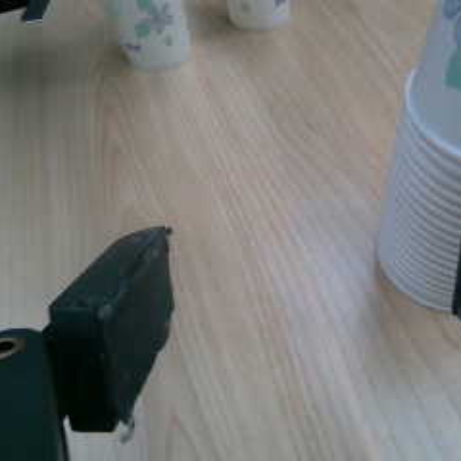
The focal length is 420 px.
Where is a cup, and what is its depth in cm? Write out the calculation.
Pixel: (148, 20)
Edges: (118, 34), (189, 34)
Size in the image = 189 - 118 = 71 px
True size ~ 5.4 cm
Distance from the camera = focal length * true size / size in the image = 420 * 5.4 / 71 = 31.9 cm
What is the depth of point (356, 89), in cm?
30.1
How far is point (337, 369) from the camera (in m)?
0.19
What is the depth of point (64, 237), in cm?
24.4
